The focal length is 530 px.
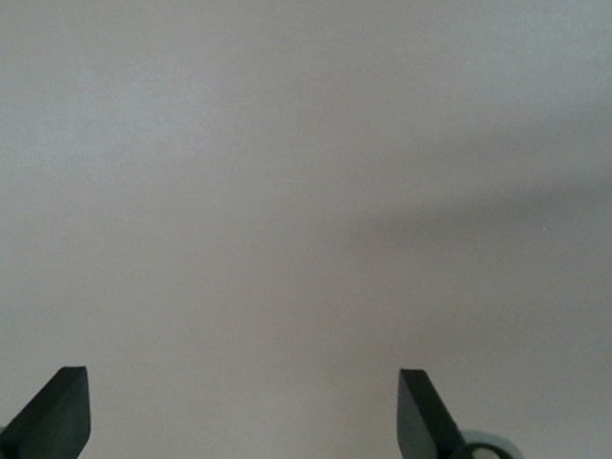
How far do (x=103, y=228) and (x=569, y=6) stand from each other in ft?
1.841

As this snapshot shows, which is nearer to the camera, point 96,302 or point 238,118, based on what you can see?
point 238,118

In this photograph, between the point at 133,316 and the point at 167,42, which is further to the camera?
the point at 133,316

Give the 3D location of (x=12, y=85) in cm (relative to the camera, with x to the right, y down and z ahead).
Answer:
(-32.7, -16.0, 55.7)

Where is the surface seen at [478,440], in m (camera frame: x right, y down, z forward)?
(0.204, 0.250, 0.647)

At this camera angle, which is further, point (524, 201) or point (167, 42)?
point (524, 201)

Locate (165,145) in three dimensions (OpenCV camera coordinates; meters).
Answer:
(-0.156, -0.094, 0.573)

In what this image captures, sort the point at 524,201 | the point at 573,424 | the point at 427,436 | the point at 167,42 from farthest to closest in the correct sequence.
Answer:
the point at 573,424
the point at 524,201
the point at 167,42
the point at 427,436

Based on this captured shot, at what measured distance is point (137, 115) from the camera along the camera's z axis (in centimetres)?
56.6

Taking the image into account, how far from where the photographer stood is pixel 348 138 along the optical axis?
0.574 meters

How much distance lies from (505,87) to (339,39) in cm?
18.6

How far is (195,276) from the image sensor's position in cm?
60.3

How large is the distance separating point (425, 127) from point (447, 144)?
1.18 inches

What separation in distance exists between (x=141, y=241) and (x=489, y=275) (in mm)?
397

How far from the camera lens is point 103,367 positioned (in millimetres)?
623

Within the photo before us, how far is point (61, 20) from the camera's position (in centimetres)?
54.5

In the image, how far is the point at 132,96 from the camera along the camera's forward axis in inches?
22.13

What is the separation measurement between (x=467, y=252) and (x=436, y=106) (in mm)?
167

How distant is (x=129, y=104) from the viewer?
0.564 meters

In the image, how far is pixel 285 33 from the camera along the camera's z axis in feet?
1.810

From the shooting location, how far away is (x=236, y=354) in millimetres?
622

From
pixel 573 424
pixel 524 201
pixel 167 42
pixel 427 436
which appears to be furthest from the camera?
pixel 573 424

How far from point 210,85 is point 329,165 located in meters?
0.157
